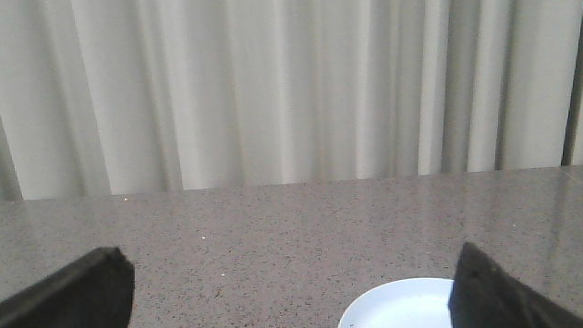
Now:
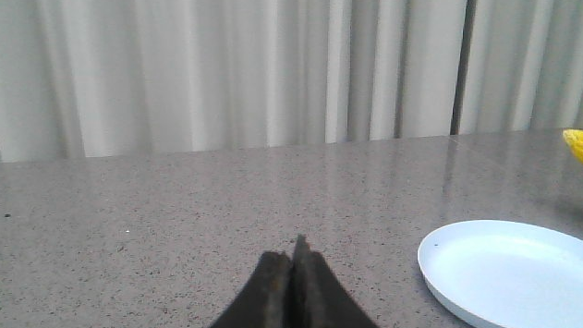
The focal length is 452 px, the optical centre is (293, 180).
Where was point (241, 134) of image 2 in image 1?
[330, 166]
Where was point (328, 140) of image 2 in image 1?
[421, 172]
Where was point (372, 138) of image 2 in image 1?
[471, 169]
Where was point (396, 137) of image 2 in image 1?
[498, 168]
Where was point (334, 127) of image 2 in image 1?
[428, 159]
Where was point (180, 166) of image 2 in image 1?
[271, 201]
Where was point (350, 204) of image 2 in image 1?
[448, 252]
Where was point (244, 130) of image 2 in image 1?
[333, 162]
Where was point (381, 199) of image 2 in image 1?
[483, 246]
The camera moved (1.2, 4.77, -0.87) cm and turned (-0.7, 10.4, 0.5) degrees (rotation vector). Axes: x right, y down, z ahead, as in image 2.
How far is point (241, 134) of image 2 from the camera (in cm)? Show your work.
In image 1: (330, 166)
Lens distortion: small
Without the rotation = (330, 166) rotated by (0.7, -10.4, -0.5) degrees = (248, 160)
Disparity in y = 160 − 134 = 26 px
Pixels from centre = 160 − 180 = -20 px
Depth = (focal length × move down − pixels from centre × move ahead) / disparity = (452 × 4.77 − (-20) × (-0.87)) / 26 = (2156.04 − 17.4) / 26 = 2138.64 / 26 = 82.3 cm
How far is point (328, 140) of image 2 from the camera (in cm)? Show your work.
In image 1: (421, 172)
Lens distortion: small
Without the rotation = (421, 172) rotated by (0.7, -10.4, -0.5) degrees = (336, 166)
Disparity in y = 166 − 140 = 26 px
Pixels from centre = 166 − 180 = -14 px
Depth = (focal length × move down − pixels from centre × move ahead) / disparity = (452 × 4.77 − (-14) × (-0.87)) / 26 = (2156.04 − 12.18) / 26 = 2143.86 / 26 = 82.5 cm
